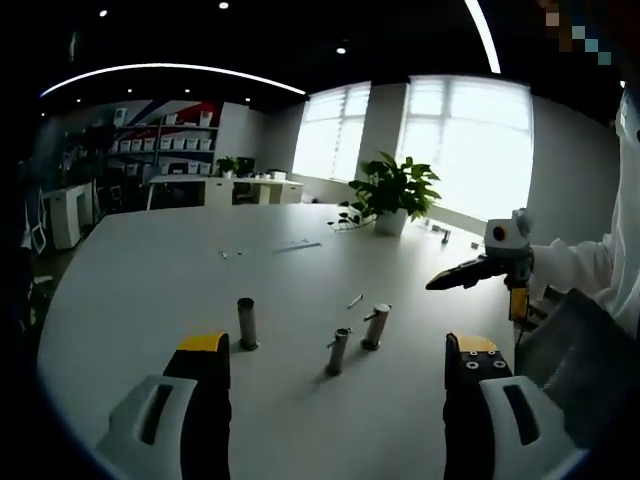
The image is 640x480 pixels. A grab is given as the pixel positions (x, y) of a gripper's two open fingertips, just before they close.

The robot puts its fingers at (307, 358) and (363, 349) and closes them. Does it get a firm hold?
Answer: Yes

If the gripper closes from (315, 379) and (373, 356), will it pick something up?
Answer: No

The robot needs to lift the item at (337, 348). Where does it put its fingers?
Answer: [[324, 347], [350, 358]]

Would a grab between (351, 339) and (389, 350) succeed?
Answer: No

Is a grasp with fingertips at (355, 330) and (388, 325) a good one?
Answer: Yes

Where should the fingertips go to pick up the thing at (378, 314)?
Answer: [[363, 323], [388, 329]]

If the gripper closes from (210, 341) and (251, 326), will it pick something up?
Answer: No

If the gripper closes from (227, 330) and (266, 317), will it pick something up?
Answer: Yes

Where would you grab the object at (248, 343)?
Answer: [[229, 323], [264, 323]]

